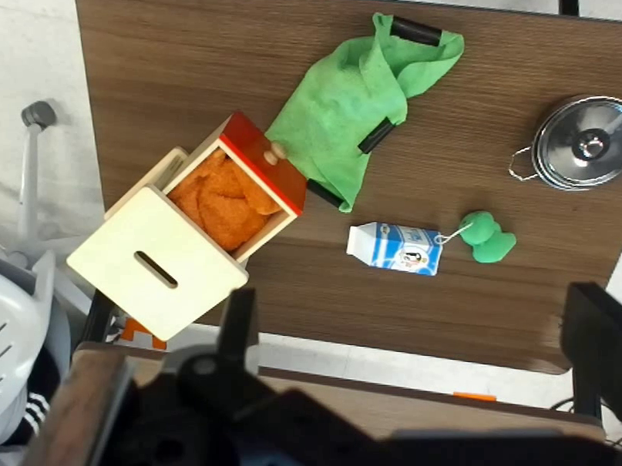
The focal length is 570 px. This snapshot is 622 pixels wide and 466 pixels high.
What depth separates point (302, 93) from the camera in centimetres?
60.7

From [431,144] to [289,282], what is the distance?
0.868 feet

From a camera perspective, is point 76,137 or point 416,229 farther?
point 76,137

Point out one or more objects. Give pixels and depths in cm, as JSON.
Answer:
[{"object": "brown table", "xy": [502, 66], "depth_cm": 57.4}]

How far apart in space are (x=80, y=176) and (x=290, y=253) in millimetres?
1063

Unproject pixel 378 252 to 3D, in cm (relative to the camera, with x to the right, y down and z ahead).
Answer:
(8.2, 2.4, 68.8)

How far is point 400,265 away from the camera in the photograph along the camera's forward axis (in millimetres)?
696

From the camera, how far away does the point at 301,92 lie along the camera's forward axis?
23.91 inches

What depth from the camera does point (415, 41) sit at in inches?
22.09

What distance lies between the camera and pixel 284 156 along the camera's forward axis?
2.024ft

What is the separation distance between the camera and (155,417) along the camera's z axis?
103 millimetres

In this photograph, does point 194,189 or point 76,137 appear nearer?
point 194,189

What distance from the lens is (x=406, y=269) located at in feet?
2.298

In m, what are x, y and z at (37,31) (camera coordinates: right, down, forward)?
(-0.656, -0.482, 1.378)

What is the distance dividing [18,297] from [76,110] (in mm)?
556

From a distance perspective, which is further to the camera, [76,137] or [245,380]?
[76,137]

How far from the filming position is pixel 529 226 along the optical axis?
0.659m

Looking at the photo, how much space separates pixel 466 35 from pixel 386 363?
4.428 ft
